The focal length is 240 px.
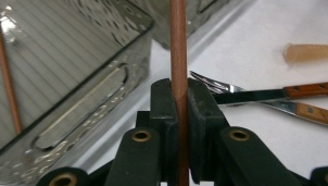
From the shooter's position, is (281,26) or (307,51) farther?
(281,26)

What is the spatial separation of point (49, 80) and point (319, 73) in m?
0.28

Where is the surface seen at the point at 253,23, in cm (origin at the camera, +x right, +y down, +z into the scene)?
(10.5, -8.2, 27.6)

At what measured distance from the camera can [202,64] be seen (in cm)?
24.8

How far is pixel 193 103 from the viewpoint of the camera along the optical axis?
8.6 cm

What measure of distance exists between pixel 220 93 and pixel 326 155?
0.351 ft

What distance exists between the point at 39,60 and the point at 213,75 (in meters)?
0.18

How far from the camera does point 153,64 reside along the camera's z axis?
9.60 inches

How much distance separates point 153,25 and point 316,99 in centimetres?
18.1

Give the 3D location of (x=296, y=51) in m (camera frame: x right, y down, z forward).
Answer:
(0.136, -0.043, 0.244)

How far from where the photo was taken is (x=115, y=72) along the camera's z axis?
17.0 cm

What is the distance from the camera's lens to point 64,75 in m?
0.23

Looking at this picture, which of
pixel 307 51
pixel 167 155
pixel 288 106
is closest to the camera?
pixel 167 155

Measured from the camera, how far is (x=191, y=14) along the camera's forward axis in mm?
221

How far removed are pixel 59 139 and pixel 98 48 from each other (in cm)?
11.0

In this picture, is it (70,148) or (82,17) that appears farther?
(82,17)

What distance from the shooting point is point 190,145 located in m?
0.09

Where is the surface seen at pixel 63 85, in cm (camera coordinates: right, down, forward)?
(-9.7, -0.7, 22.4)

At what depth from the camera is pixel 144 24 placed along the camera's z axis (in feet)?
0.60

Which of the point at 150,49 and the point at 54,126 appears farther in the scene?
the point at 150,49

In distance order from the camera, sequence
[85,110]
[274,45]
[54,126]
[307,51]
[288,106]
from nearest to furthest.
1. [54,126]
2. [85,110]
3. [288,106]
4. [307,51]
5. [274,45]

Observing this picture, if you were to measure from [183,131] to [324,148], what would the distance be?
189 mm

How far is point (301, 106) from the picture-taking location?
220 millimetres
